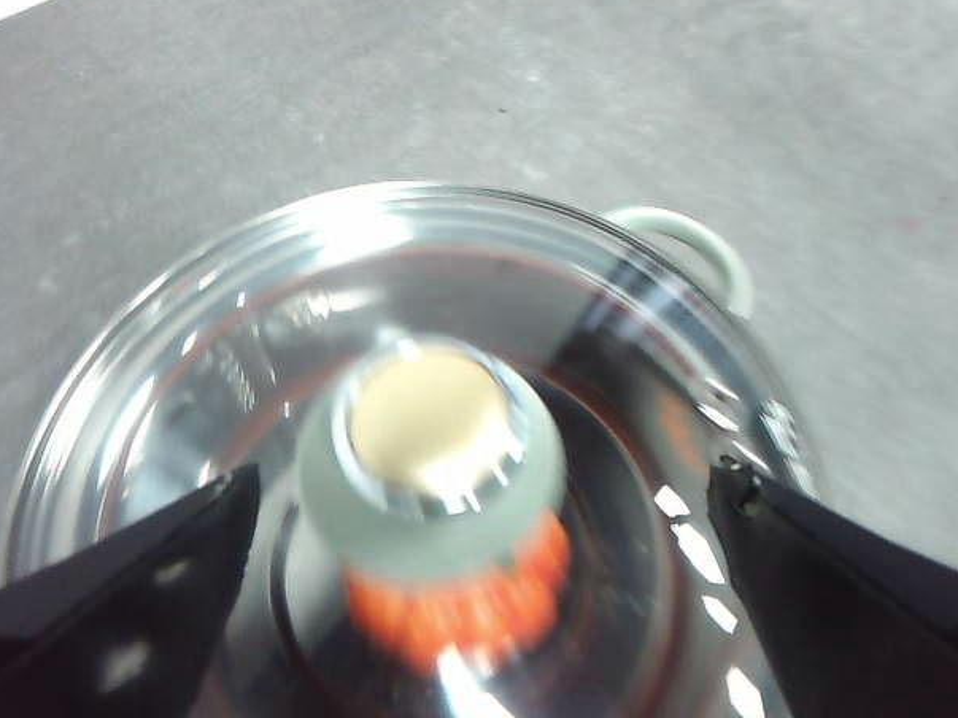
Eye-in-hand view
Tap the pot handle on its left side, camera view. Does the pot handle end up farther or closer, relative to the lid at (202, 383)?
Farther
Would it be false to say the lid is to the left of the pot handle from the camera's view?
No
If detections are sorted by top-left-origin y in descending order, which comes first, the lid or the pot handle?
The lid
